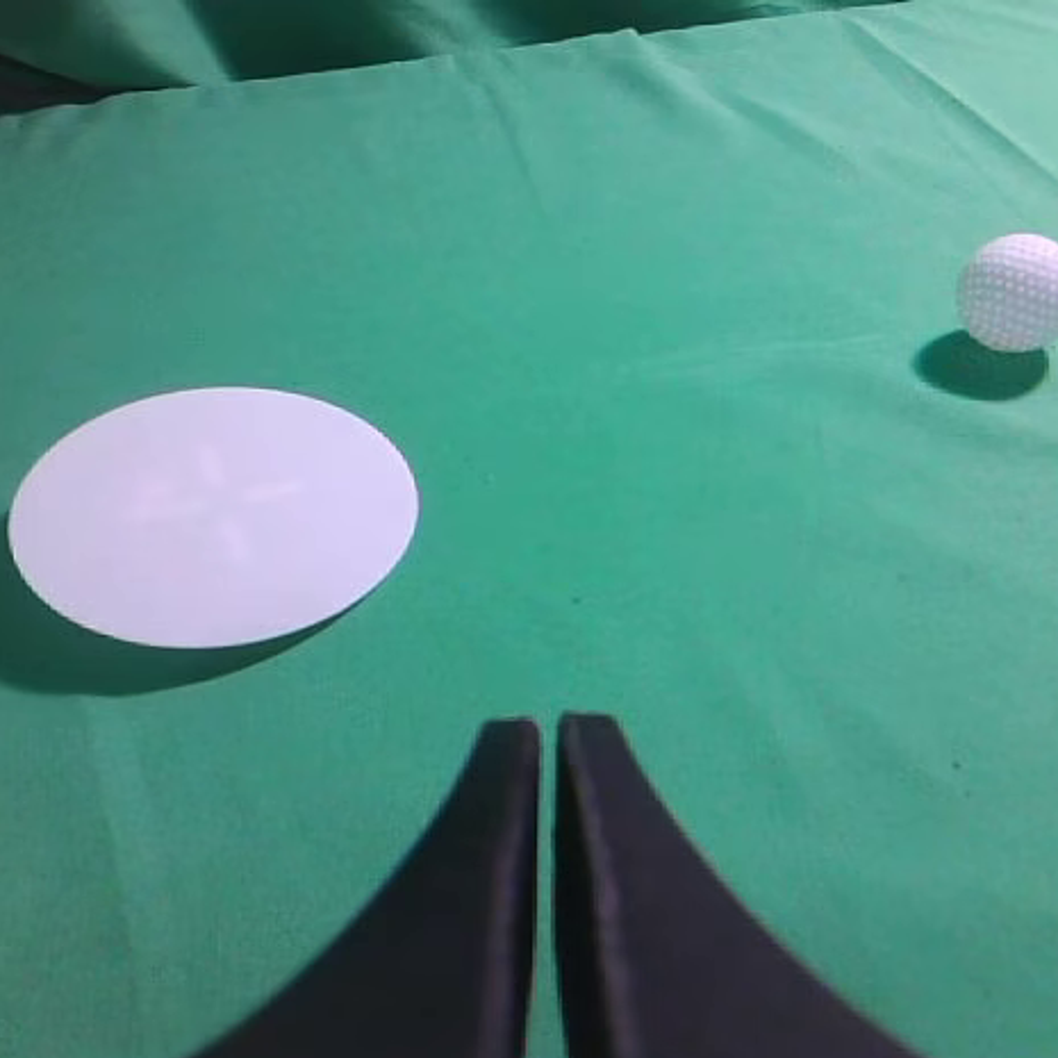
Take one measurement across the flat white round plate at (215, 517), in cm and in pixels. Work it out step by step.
Real size: about 12.0 cm
Opposite edges: (7, 517), (417, 517)
Size in pixels = 417 - 7 = 410 px
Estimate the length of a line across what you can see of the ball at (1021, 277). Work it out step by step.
Real size: about 3.8 cm
Opposite edges: (1014, 351), (1026, 235)
Size in pixels = sqrt((1026 - 1014)^2 + (351 - 235)^2) = 117 px
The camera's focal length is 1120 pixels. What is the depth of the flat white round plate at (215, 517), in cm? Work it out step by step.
Distance = focal length * real size / size in pixels = 1120 * 12.0 / 410 = 32.8 cm
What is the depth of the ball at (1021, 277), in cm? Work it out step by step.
Distance = focal length * real size / size in pixels = 1120 * 3.8 / 117 = 36.4 cm
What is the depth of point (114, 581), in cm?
31.6
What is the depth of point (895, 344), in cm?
40.6
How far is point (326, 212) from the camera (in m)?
0.513
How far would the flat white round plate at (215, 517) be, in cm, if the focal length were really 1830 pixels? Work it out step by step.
Distance = focal length * real size / size in pixels = 1830 * 12.0 / 410 = 53.6 cm
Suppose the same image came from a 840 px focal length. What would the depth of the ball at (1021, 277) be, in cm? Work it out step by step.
Distance = focal length * real size / size in pixels = 840 * 3.8 / 117 = 27.3 cm
